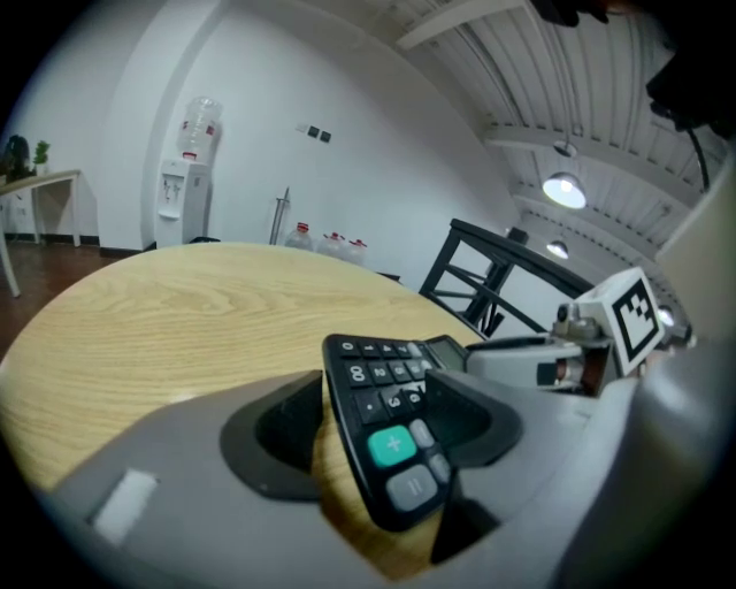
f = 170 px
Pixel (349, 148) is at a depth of 128 centimeters.
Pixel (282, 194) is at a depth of 125 centimeters.
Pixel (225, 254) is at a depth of 20 centimeters.
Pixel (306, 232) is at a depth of 142 centimeters.
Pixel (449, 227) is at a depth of 241 centimeters.
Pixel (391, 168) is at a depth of 155 centimeters.
